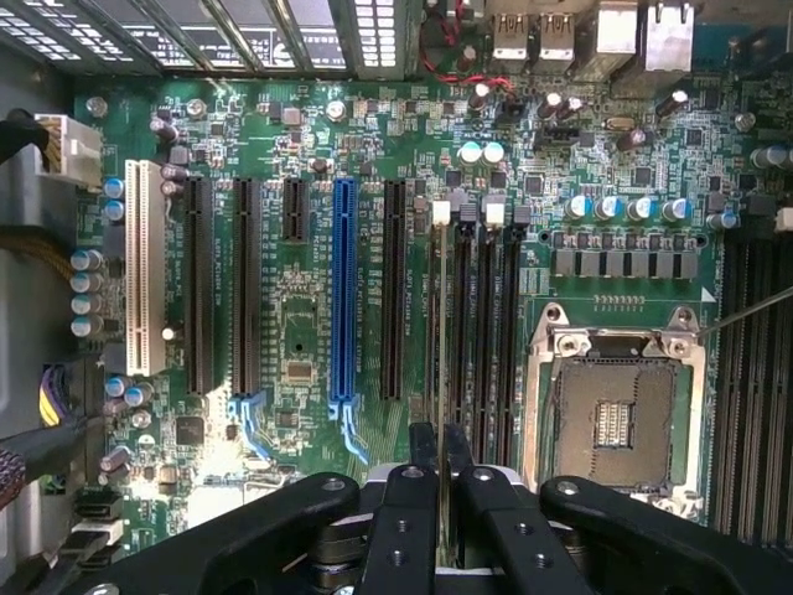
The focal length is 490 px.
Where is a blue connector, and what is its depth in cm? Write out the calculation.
Position in the image: (342, 402)
Opposite edges: (338, 180), (348, 450)
Size in pixels = sqrt((348 - 338)^2 + (450 - 180)^2) = 270 px
Real size: about 10.7 cm
Depth = focal length * real size / size in pixels = 490 * 10.7 / 270 = 19.4 cm
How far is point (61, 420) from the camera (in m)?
0.162
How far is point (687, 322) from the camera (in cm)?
20.5
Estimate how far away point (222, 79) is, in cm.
20.0
